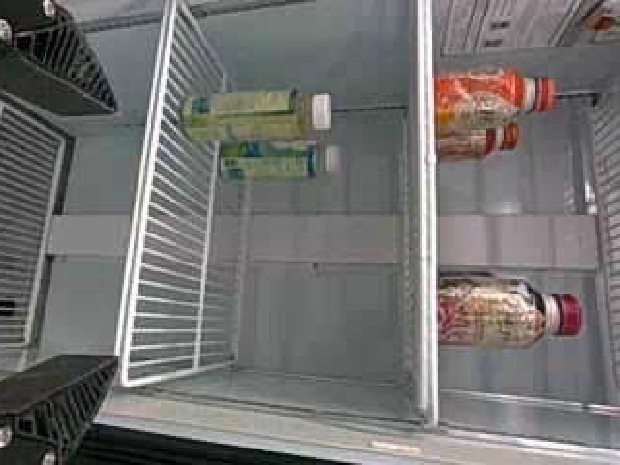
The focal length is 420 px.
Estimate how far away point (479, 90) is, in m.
0.437
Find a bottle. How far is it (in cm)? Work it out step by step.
Location: (237, 117)
Edges: (181, 118), (330, 113)
Apparent size = √((330 - 181)² + (118 - 113)²) = 149 px
Actual size ≈ 18.0 cm
Depth = focal length · actual size / apparent size = 420 · 18.0 / 149 = 50.7 cm
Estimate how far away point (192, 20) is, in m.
0.538
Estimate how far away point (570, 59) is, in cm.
57.5
